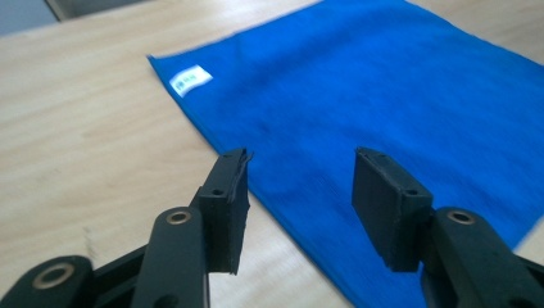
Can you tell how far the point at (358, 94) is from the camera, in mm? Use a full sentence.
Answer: Measured from the camera, the point at (358, 94) is 244 millimeters away.
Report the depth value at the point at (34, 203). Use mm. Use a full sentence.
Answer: From the viewpoint of this photo, the point at (34, 203) is 185 millimeters away.
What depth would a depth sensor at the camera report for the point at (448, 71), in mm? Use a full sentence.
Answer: Looking through the camera, the point at (448, 71) is about 263 millimeters away.
